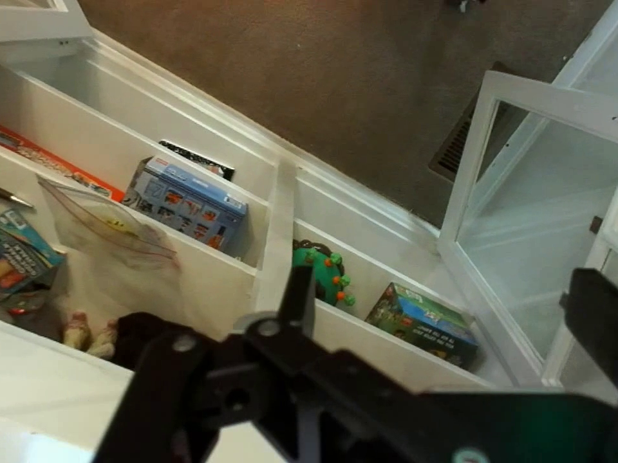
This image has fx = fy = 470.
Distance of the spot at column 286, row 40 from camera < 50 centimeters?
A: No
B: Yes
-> A
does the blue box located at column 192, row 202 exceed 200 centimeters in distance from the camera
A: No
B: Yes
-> A
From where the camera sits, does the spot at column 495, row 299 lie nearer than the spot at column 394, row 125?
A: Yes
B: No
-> A
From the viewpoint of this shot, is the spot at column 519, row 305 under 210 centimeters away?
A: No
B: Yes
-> B
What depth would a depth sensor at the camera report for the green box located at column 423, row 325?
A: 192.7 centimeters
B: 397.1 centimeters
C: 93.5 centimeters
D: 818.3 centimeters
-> C
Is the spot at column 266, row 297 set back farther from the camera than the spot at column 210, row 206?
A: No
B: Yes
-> A
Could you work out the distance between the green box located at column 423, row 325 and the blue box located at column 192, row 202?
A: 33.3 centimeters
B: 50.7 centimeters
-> B
